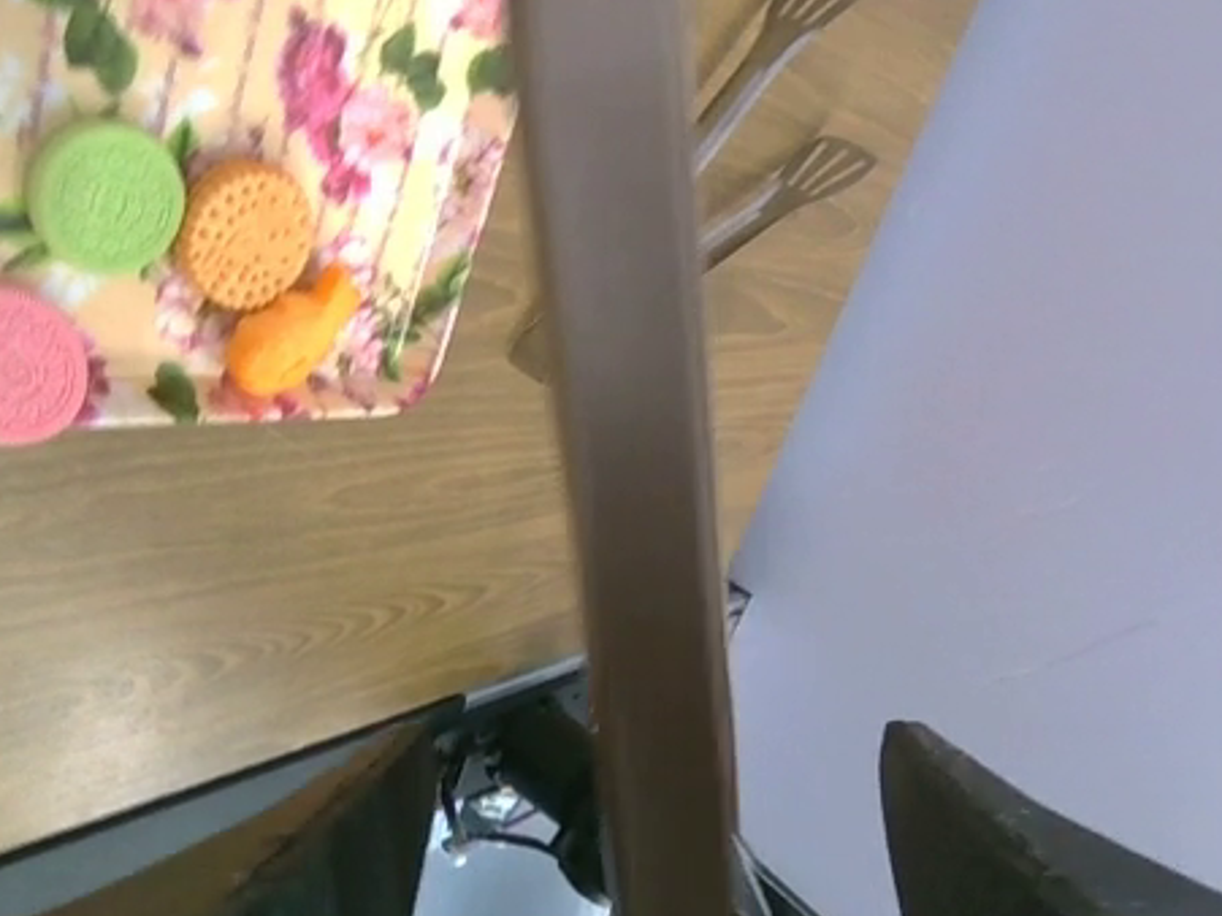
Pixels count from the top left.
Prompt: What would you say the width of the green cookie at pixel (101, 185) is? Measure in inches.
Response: 1.7 inches

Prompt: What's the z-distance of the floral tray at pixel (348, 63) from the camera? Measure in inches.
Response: 13.8 inches

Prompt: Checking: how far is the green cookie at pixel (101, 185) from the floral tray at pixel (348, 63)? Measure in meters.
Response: 0.097 meters

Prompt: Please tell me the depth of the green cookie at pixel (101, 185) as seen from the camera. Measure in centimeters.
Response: 30.0 centimeters

